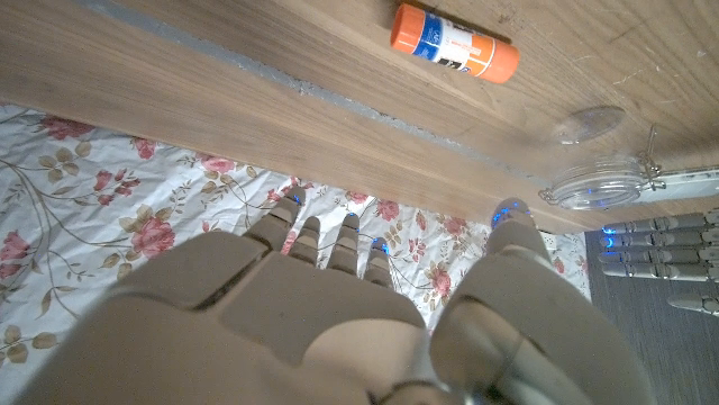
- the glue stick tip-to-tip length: 10.7 cm
